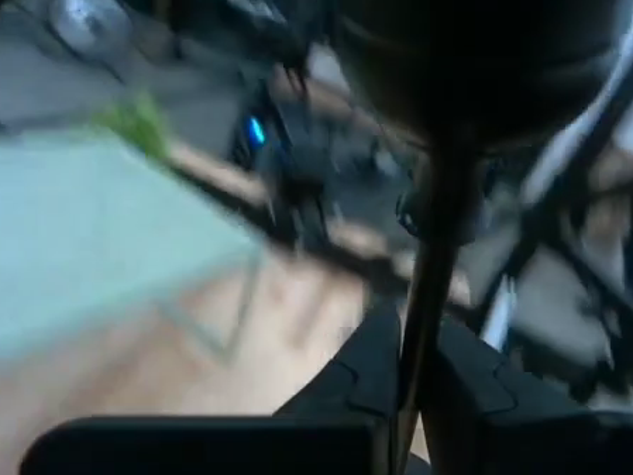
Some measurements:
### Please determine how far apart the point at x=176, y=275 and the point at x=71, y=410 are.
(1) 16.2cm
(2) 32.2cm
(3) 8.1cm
(1) 16.2cm

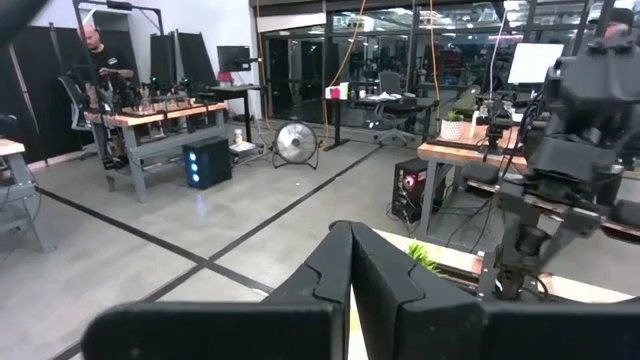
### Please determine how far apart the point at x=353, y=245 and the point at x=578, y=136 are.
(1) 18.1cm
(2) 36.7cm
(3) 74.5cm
(2) 36.7cm

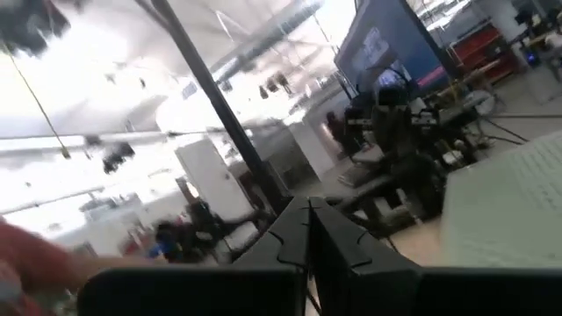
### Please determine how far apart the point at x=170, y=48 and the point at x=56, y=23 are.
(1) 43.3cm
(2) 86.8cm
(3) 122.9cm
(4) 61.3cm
(3) 122.9cm

